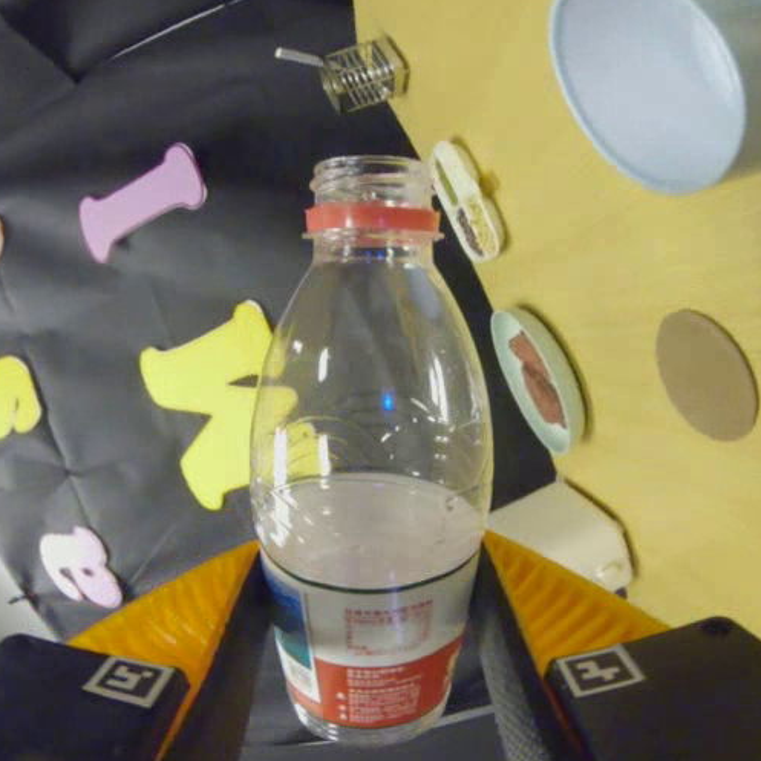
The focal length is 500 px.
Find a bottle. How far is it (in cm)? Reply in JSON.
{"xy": [371, 414], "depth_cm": 9.8}
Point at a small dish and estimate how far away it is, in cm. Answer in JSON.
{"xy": [562, 418], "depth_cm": 49.2}
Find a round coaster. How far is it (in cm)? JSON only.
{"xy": [705, 365], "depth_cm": 25.5}
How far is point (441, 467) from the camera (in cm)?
10.1
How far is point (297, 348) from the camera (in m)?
0.104
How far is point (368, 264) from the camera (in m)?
0.103
